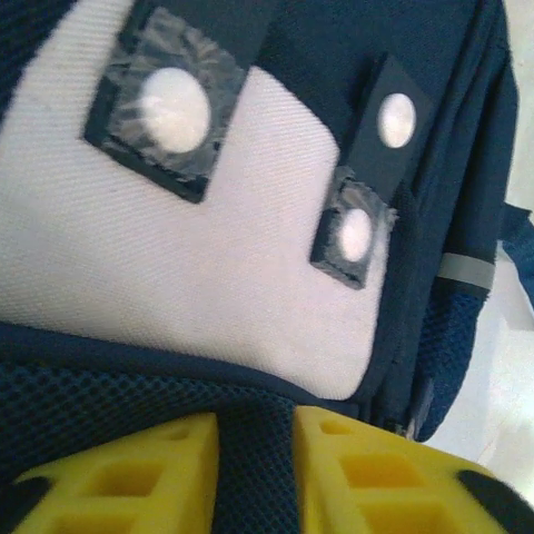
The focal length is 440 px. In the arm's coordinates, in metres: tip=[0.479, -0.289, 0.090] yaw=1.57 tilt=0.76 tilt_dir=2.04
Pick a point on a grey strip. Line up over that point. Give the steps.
Grey strip: pixel (467, 269)
Spot straight below the gripper: (247, 427)
Error right in the image: about 0.114 m
Error up in the image: about 0.022 m
Image right, in the arm's axes = (cos(yaw), sin(yaw)) = (cos(1.57), sin(1.57)) = (0.001, 1.000)
Image up, in the arm's axes = (-sin(yaw), cos(yaw)) = (-1.000, 0.001)
Move = error right * image right + error up * image up = 0.114 * (0.001, 1.000) + 0.022 * (-1.000, 0.001) = (-0.022, 0.114) m
Target = tip + move = (0.479, -0.289) + (-0.022, 0.114) = (0.457, -0.175) m
Distance to move = sqrt((-0.022)^2 + 0.114^2) = 0.116 m
Lined up before the move (within 0.02 m)? 0.116 >= 0.02, so no
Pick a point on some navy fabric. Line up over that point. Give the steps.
Navy fabric: pixel (524, 244)
Spot straight below the gripper: (247, 427)
Error right in the image: about 0.311 m
Error up in the image: about 0.017 m
Image right, in the arm's axes = (cos(yaw), sin(yaw)) = (cos(1.57), sin(1.57)) = (0.001, 1.000)
Image up, in the arm's axes = (-sin(yaw), cos(yaw)) = (-1.000, 0.001)
Move = error right * image right + error up * image up = 0.311 * (0.001, 1.000) + 0.017 * (-1.000, 0.001) = (-0.017, 0.311) m
Target = tip + move = (0.479, -0.289) + (-0.017, 0.311) = (0.462, 0.022) m
Distance to move = sqrt((-0.017)^2 + 0.311^2) = 0.311 m
Lined up before the move (within 0.02 m)? 0.311 >= 0.02, so no
